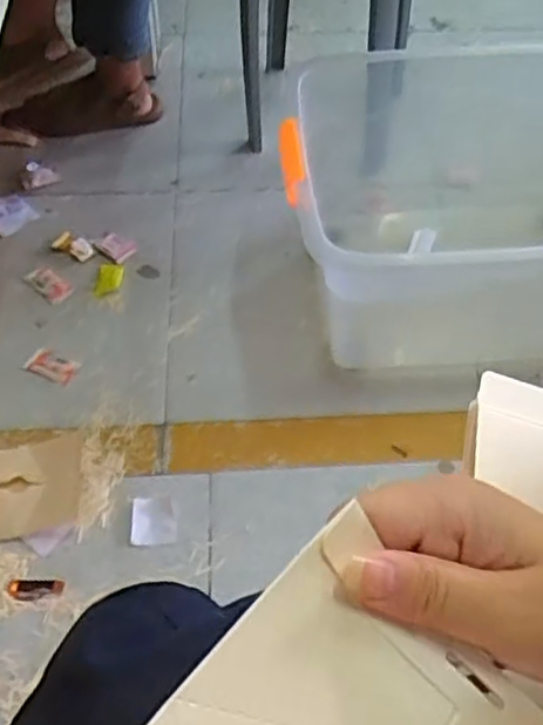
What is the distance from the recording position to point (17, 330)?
46.20 inches

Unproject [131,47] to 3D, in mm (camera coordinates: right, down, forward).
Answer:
(-234, -529, 1306)

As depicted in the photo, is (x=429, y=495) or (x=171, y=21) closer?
(x=429, y=495)

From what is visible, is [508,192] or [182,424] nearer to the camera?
[182,424]

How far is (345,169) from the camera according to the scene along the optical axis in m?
1.295

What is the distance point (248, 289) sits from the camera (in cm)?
119.9

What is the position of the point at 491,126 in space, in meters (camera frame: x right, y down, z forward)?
(0.345, -0.369, 1.200)

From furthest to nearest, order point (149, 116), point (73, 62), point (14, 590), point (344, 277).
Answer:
point (149, 116) → point (73, 62) → point (14, 590) → point (344, 277)

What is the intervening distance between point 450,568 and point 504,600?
1.7 centimetres

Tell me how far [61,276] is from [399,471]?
0.590 m

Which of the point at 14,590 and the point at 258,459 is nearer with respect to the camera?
the point at 14,590

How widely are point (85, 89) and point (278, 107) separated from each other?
1.190 ft

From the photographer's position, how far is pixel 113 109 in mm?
1497

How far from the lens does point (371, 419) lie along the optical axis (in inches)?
42.65

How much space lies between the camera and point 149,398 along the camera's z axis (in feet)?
3.641

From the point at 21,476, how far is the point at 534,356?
0.728 m

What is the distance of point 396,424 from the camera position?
3.552ft

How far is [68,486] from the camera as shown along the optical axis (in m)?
1.034

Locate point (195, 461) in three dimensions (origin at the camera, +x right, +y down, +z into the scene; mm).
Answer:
(-102, 133, 1071)

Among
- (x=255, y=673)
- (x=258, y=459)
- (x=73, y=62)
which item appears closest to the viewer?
(x=255, y=673)

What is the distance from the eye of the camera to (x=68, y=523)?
1013mm

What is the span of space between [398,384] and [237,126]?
1.922ft

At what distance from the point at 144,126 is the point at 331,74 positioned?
0.412 m
